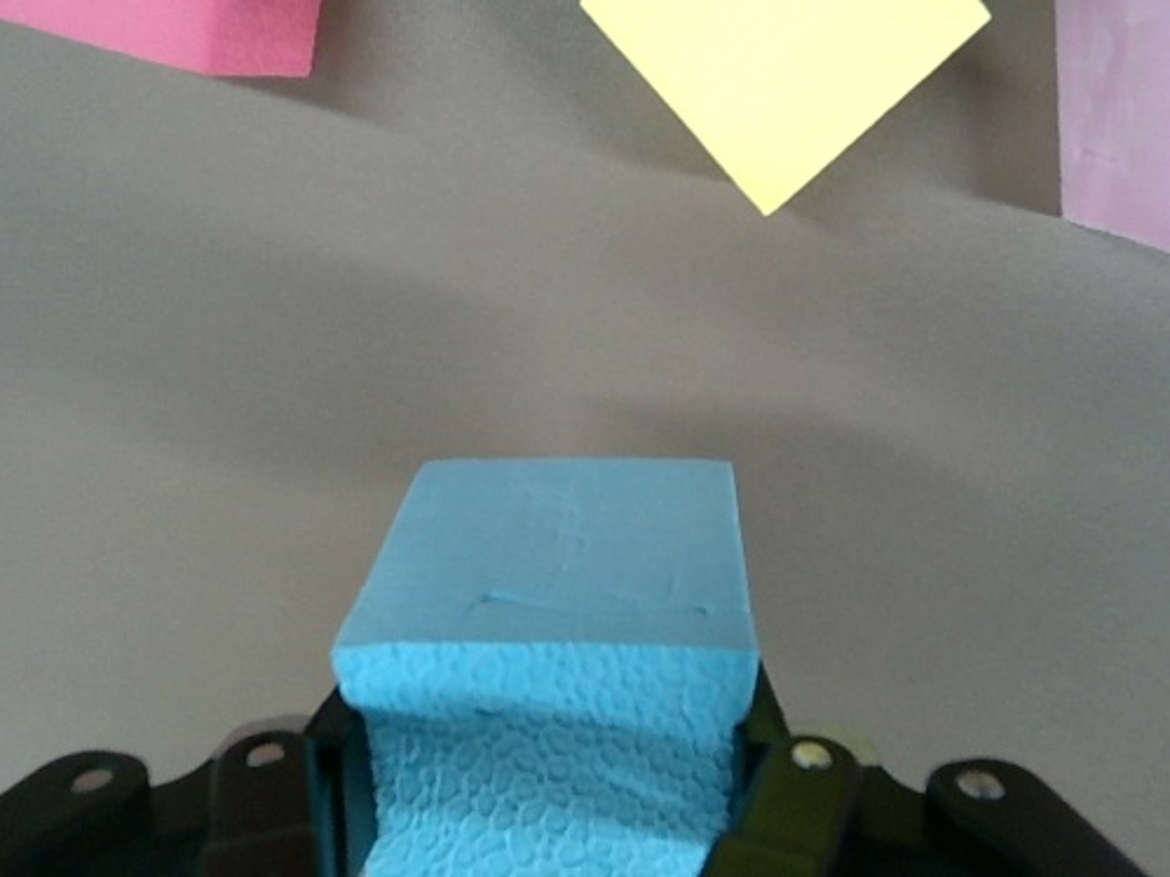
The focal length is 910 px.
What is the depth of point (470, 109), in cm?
25.5
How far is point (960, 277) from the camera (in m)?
0.262
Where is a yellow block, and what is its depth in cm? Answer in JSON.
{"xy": [786, 1], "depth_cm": 18.5}
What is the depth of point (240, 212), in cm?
26.7
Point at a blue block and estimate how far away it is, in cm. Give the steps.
Location: (547, 655)
Opposite edges: (341, 687), (753, 687)
Size in the image = 753 - 341 = 412 px
True size ~ 5.8 cm
Depth = focal length * true size / size in the image = 910 * 5.8 / 412 = 12.8 cm
